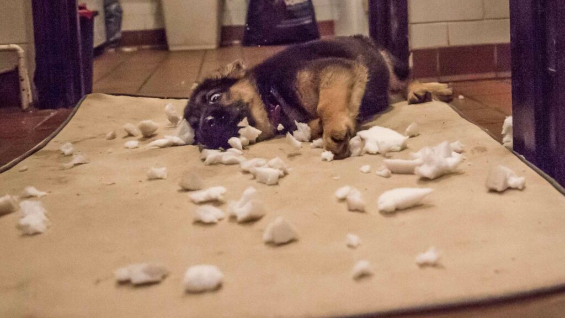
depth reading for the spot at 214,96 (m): 1.6
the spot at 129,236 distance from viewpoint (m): 1.2
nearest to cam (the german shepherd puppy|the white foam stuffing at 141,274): white foam stuffing
